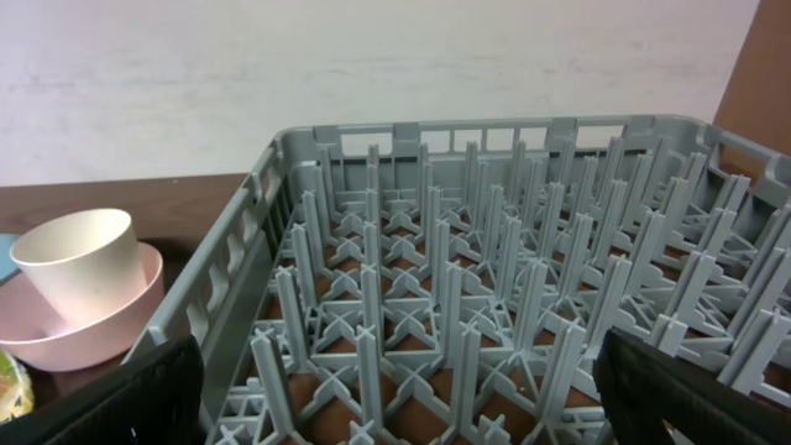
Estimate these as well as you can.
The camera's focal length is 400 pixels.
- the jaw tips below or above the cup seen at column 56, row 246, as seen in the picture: below
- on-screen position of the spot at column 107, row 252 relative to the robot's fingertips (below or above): above
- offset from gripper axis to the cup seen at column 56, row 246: left 0.262m, then down 0.075m
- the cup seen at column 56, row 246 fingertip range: 0.337m
